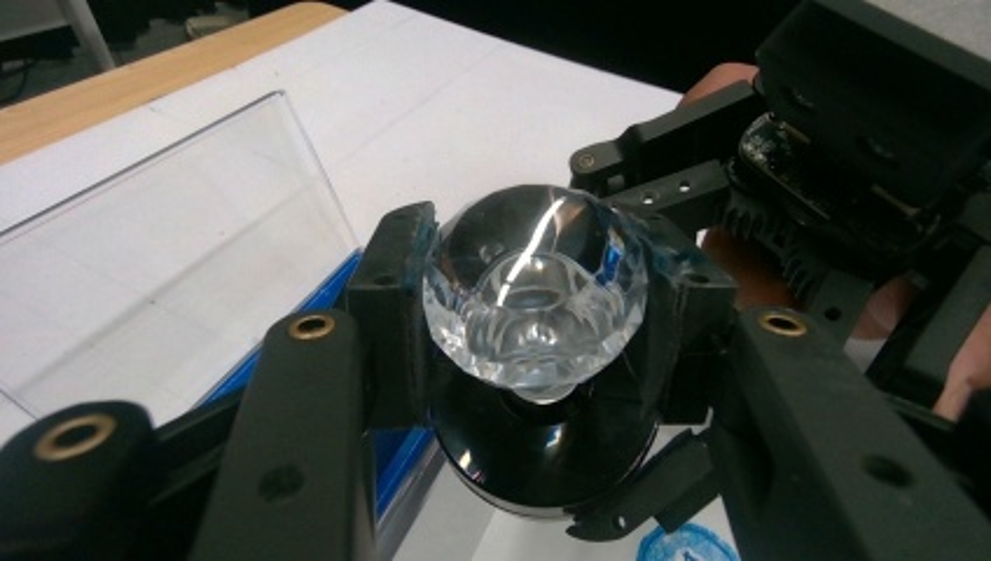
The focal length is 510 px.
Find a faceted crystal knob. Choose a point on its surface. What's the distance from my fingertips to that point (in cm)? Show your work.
Where the fingertips would meet: at (518, 259), depth ≈ 10.8 cm
Faceted crystal knob: at (534, 276), depth ≈ 8.7 cm
Ahead = object depth − fingertip depth = 8.7 − 10.8 = -2.1 cm
Right of the fingertips ≈ 0.2 cm
Down from the fingertips ≈ 0.4 cm
Distance = √(ahead² + right² + down²) = √((-2.1)² + 0.2² + 0.4²) = 2.1 cm
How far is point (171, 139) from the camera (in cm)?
32.9
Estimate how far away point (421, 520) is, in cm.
18.8
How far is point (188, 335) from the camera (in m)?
0.230
